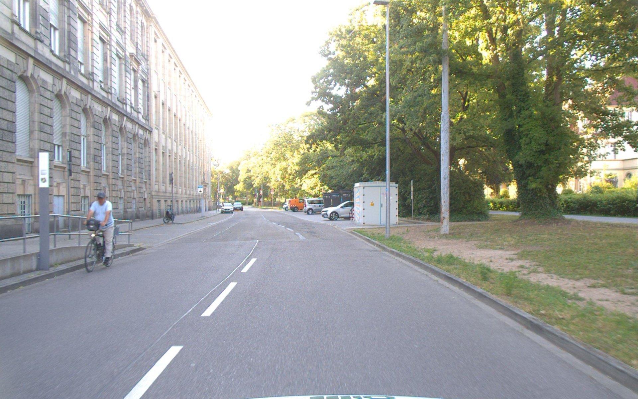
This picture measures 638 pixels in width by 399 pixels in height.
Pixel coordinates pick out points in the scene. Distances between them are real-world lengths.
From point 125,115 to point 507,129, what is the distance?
23.4 meters

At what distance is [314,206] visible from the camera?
6447 cm

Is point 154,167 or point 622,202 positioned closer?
point 622,202

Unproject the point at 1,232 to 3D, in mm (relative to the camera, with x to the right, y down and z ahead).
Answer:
(-10792, 1152, 17933)

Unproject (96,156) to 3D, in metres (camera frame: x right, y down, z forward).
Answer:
(-12.15, -2.02, 28.65)

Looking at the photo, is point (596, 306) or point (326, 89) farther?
point (326, 89)

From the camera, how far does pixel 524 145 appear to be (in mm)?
21080

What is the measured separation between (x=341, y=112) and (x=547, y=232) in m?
17.3

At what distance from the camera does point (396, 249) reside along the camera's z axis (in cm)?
1605

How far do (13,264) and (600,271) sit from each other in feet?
37.2

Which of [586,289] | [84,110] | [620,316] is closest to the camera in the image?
[620,316]

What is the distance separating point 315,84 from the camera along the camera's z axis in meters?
36.7

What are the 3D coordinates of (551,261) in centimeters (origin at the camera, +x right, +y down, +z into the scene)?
(487, 134, 1152)

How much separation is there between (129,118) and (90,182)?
26.4 ft

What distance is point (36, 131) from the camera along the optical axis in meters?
21.1

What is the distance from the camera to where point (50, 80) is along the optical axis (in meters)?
22.5

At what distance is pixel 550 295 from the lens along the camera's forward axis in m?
7.76

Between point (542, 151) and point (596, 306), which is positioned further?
point (542, 151)

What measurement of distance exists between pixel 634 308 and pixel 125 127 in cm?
3300

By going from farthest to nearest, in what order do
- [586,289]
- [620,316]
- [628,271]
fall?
[628,271]
[586,289]
[620,316]

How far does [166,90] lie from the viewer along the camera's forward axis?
4955 cm

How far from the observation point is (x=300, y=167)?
253 feet

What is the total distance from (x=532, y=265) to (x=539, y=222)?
1086 cm
